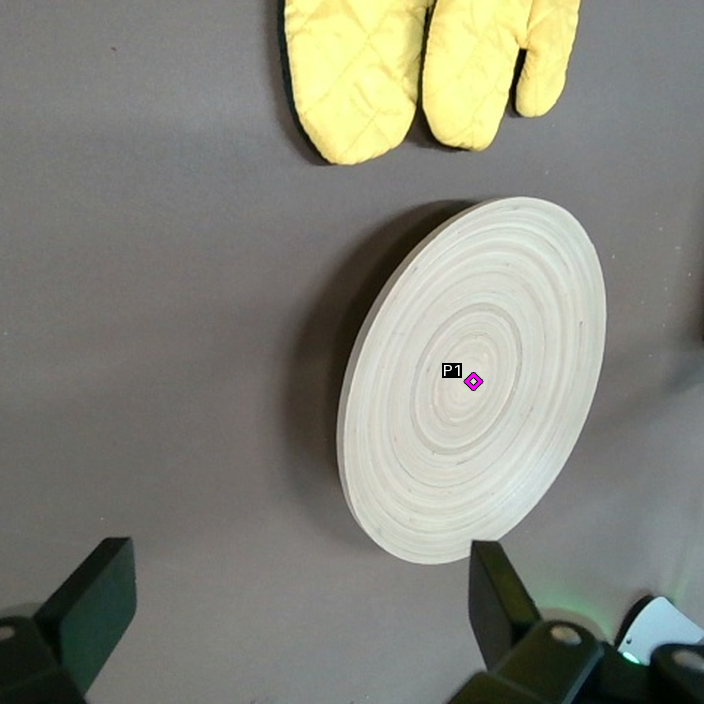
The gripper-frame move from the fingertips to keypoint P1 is 12 cm right, 2 cm up and 31 cm forward.
